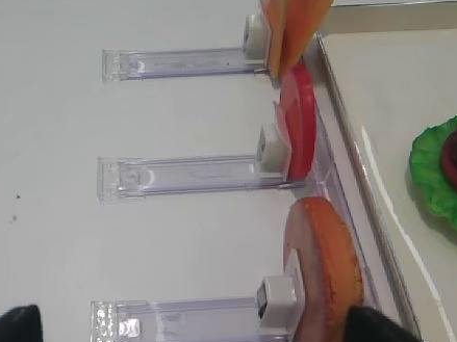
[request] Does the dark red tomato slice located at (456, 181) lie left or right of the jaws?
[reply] Right.
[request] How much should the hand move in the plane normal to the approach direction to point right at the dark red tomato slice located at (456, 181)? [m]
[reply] 0.189 metres right, then 0.044 metres down.
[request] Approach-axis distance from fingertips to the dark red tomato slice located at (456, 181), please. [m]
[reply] 0.237 metres.
